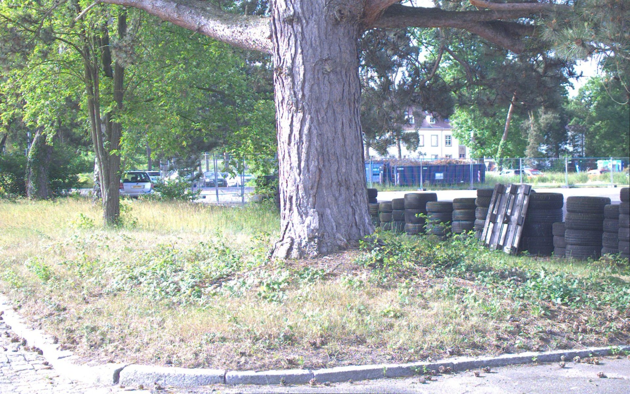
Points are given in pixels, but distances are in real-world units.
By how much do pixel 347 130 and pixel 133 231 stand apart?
1005 centimetres

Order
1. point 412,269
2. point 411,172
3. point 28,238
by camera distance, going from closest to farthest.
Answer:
1. point 412,269
2. point 28,238
3. point 411,172

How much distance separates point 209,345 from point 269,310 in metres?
0.89

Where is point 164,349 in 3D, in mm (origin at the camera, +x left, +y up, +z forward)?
(1105, -1157, 8379)

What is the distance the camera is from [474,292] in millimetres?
10095

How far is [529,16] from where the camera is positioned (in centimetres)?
1203

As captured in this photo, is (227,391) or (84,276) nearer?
(227,391)

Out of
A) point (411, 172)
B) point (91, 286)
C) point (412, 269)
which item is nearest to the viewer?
point (412, 269)

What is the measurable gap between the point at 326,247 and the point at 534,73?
22.6 feet

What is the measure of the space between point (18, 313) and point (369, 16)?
188 inches

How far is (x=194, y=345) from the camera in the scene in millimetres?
8365

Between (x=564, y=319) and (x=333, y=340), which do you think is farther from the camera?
(x=564, y=319)

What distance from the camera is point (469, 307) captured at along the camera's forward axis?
950 centimetres

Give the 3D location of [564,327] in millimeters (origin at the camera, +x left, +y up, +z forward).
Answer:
(-2026, -1077, 9042)

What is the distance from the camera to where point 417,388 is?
25.1 ft

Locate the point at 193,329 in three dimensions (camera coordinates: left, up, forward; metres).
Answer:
(0.92, -1.05, 8.68)

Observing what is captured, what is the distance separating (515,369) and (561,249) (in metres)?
10.2

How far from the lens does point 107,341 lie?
8791 mm

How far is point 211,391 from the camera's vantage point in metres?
7.53

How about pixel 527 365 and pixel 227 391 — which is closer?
pixel 227 391

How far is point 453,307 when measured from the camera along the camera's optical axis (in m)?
9.51

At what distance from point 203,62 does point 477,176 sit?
163ft

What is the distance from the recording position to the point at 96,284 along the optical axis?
41.5 feet
